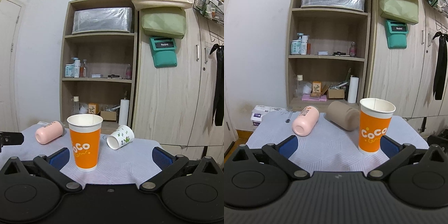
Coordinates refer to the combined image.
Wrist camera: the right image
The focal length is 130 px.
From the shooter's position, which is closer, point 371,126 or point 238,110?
point 371,126

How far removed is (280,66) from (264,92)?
0.293 meters

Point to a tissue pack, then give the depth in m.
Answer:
(257, 116), 0.871 m

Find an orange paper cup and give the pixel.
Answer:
(375, 127)

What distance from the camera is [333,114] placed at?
1.398 ft

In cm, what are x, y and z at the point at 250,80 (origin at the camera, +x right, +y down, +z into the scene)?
(-82.3, -29.0, 100.3)

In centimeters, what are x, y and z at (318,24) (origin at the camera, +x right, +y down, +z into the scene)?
(-13.5, -66.5, 81.4)

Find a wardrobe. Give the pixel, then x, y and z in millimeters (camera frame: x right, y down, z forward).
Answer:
[413,69], at (504, -272, 689)

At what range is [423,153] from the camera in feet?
0.255

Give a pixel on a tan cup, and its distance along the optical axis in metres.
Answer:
(343, 115), 0.398 metres

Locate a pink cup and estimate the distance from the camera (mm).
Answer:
(305, 121), 356 mm

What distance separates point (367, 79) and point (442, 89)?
542 mm

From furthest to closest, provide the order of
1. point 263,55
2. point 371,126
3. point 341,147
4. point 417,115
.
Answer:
point 263,55 > point 417,115 > point 341,147 > point 371,126

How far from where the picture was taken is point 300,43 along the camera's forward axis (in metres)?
0.667

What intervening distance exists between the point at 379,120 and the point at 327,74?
81.4 cm

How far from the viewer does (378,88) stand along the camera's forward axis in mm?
731

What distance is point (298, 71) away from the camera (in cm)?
95.7

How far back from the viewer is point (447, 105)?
0.869 meters

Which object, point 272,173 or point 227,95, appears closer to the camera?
point 272,173

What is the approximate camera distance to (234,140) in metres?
1.172

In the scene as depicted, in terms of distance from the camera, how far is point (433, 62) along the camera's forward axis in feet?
2.197

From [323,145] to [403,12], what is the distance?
0.730 meters

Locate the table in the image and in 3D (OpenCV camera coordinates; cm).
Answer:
(329, 148), at (-1.8, 9.9, 33.8)
